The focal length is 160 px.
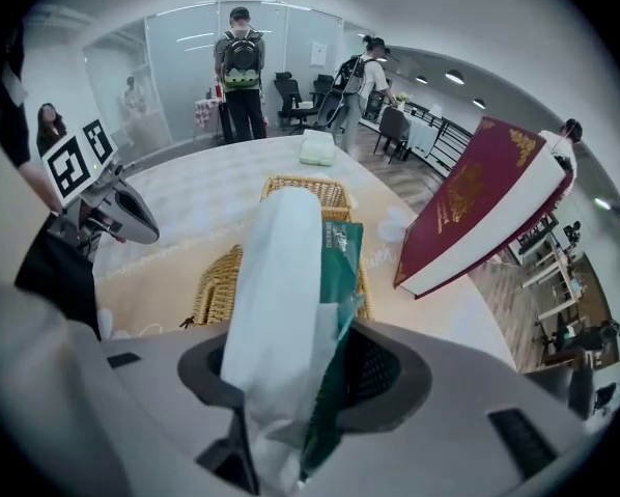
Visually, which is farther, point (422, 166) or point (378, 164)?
point (422, 166)

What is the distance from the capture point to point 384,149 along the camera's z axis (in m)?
2.455

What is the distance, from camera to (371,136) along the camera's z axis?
282.6 cm

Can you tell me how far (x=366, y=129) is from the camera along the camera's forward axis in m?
3.102

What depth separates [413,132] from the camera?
1787 millimetres

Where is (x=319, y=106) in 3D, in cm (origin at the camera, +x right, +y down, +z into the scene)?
(18.8, -252.3, 218.2)

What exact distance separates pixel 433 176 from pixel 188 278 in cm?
340.9

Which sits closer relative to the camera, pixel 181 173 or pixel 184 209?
pixel 184 209

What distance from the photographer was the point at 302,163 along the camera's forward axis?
0.437 m

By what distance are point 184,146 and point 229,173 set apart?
9.647ft

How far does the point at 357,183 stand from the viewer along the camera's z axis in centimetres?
41.3

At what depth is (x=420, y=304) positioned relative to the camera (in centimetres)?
24.6

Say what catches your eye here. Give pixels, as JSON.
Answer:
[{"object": "pack", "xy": [288, 288]}]

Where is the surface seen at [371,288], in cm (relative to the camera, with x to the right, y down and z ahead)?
(10.5, 6.9, 25.4)

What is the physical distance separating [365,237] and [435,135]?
294.4cm

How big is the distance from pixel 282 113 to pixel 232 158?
293.0 cm

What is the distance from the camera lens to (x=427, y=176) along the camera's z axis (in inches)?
84.88

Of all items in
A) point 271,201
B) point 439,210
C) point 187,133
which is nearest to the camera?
point 271,201
